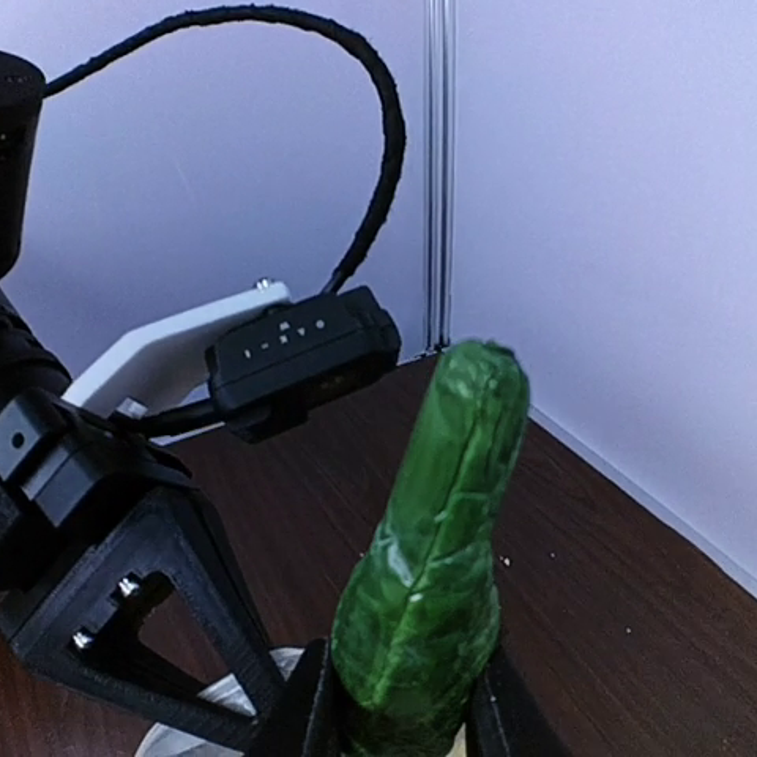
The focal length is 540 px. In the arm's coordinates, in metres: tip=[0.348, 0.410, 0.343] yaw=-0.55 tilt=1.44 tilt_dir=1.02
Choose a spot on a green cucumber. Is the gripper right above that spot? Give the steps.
Green cucumber: at (417, 619)
Spot straight below the gripper: (407, 661)
Error right in the image ≈ 0.001 m
Error up in the image ≈ -0.013 m (measured in the arm's xy plane; from this camera angle, the point appears above the landing spot)
Image right, in the arm's axes = (cos(yaw), sin(yaw)) = (cos(-0.55), sin(-0.55)) = (0.853, -0.523)
Image up, in the arm's axes = (-sin(yaw), cos(yaw)) = (0.523, 0.853)
Move = error right * image right + error up * image up = 0.001 * (0.853, -0.523) + (-0.013) * (0.523, 0.853) = (-0.006, -0.012) m
Goal = tip + move = (0.348, 0.410) + (-0.006, -0.012) = (0.342, 0.398) m
Length of the move = sqrt((-0.006)^2 + (-0.012)^2) = 0.013 m
Lined up (within 0.02 m)? 0.013 < 0.02, so yes
